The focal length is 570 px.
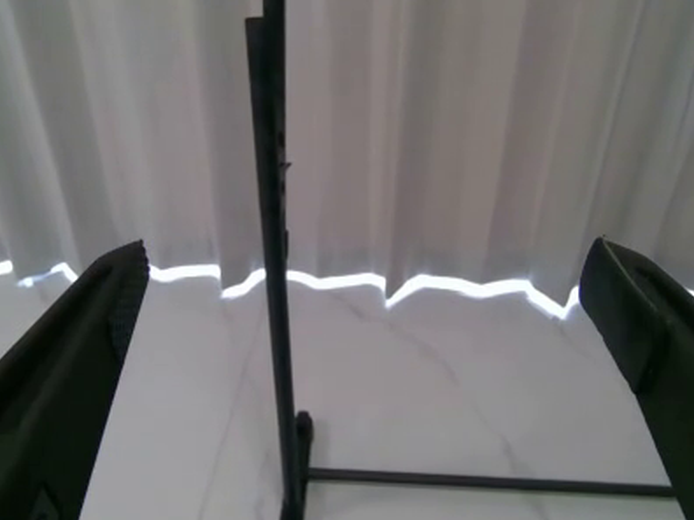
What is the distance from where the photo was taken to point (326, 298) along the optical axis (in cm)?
142.5

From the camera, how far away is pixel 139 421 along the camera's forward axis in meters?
1.05

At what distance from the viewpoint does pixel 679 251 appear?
1409 mm

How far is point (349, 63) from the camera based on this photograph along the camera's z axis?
1.20m

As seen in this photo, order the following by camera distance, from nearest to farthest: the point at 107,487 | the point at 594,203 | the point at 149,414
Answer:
1. the point at 107,487
2. the point at 149,414
3. the point at 594,203

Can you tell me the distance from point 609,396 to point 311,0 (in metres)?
0.99

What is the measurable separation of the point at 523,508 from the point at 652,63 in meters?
0.89

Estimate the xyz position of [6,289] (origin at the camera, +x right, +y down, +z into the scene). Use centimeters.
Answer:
(-86.8, 7.6, 140.6)

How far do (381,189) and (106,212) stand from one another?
2.278 ft

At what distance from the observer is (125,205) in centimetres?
142.1

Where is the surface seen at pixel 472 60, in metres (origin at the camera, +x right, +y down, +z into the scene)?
(0.256, -0.410, 1.193)

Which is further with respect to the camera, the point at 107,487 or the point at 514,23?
the point at 514,23

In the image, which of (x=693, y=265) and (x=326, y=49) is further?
(x=693, y=265)

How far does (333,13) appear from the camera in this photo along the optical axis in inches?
45.12

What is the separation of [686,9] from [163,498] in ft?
4.25

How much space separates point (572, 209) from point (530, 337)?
305 mm

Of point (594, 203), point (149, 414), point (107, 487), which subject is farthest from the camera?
point (594, 203)

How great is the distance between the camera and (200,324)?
51.73 inches

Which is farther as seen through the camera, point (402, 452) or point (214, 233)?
point (214, 233)

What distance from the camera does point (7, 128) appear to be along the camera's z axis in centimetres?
127.7

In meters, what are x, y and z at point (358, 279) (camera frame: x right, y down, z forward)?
(0.029, 0.050, 1.476)

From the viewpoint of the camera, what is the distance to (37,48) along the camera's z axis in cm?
117.7

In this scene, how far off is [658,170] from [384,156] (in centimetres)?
58.6
